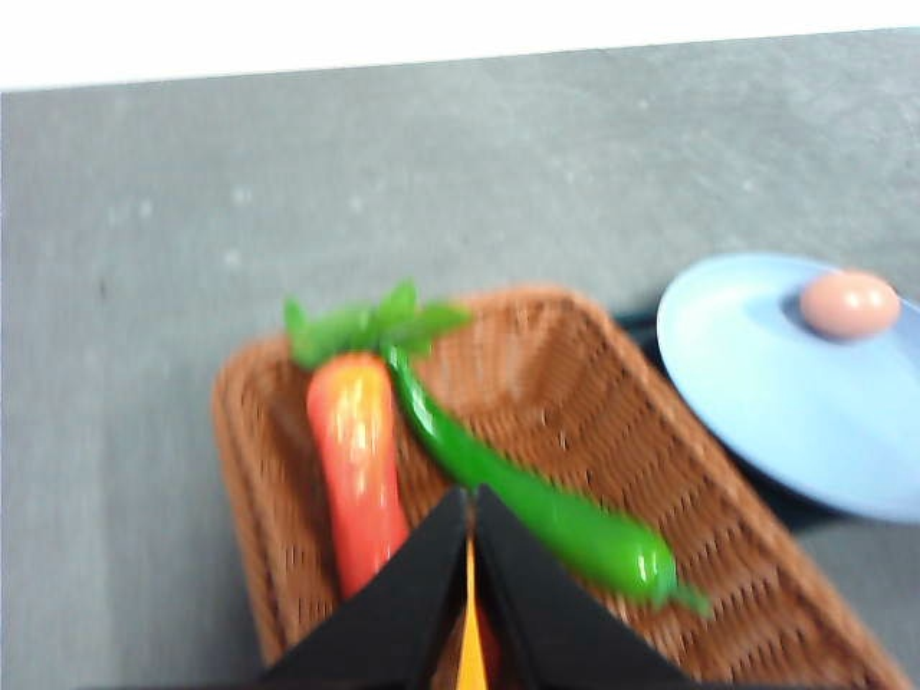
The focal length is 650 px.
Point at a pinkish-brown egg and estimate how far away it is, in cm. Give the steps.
Pixel: (848, 302)
Endpoints: (849, 270), (849, 338)
Span in the image = 338 - 270 = 68 px
Physical span ≈ 4.3 cm
Distance from the camera = focal length · physical span / span in the image = 650 · 4.3 / 68 = 41.1 cm
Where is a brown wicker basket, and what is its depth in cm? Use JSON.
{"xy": [541, 374], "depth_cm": 36.2}
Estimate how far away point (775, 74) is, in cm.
76.2
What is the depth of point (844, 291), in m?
0.41
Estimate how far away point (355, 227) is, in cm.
47.6
